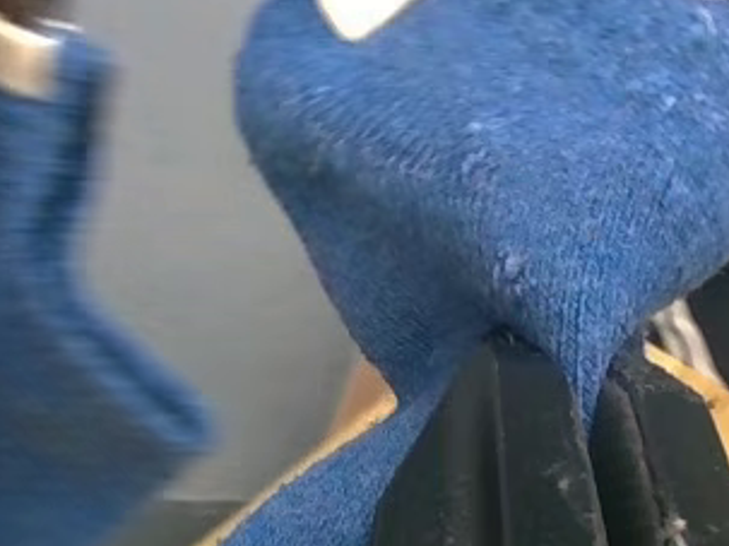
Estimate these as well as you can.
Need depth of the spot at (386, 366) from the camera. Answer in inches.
4.7 in.
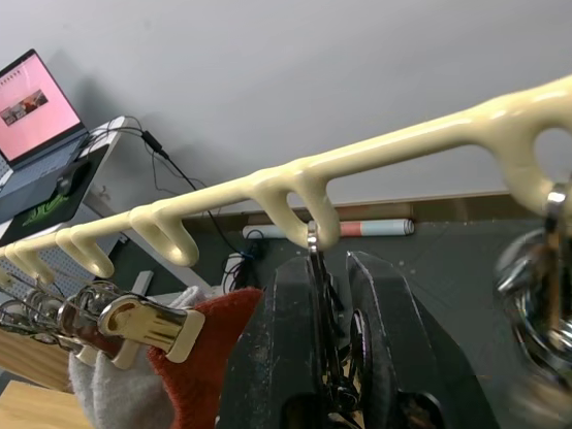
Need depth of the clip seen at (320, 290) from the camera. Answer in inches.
3.1 in.
